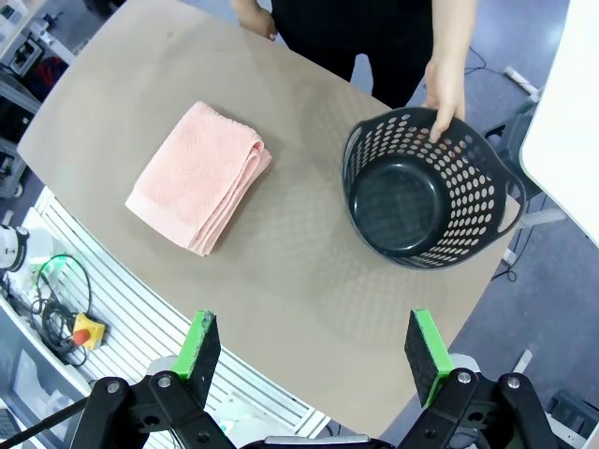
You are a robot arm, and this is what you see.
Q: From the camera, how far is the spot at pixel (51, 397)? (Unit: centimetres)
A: Around 71.5 centimetres
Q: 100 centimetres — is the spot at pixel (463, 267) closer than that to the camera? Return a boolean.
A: True
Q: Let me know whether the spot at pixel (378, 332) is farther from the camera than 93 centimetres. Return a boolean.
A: False
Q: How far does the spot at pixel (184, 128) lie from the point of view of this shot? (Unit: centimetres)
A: Around 62.6 centimetres
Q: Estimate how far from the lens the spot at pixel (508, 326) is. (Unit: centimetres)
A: Around 147.1 centimetres
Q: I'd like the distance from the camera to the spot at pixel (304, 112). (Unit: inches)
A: Around 26.9 inches
